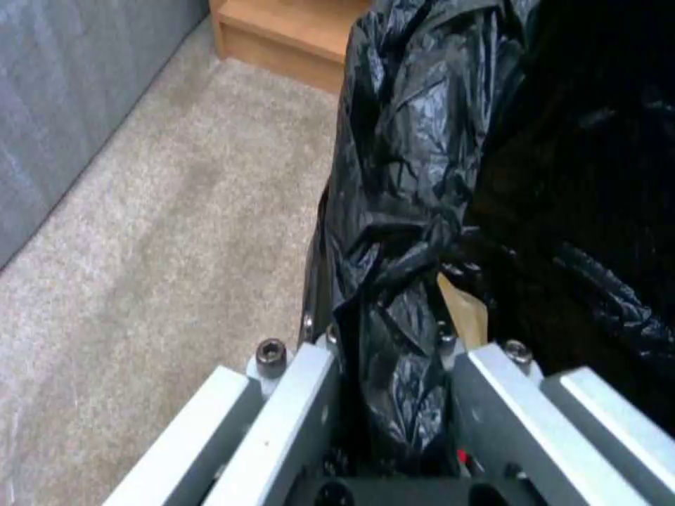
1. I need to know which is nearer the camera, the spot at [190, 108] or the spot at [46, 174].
the spot at [46, 174]
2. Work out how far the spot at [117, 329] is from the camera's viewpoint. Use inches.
about 15.3 inches
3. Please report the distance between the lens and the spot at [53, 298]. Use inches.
about 15.7 inches
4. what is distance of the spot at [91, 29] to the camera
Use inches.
about 17.3 inches
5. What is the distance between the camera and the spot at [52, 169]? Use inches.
about 16.9 inches
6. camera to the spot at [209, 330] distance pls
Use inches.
about 15.7 inches
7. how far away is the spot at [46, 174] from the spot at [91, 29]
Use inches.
about 6.0 inches
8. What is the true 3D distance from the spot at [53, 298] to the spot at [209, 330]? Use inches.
about 7.3 inches
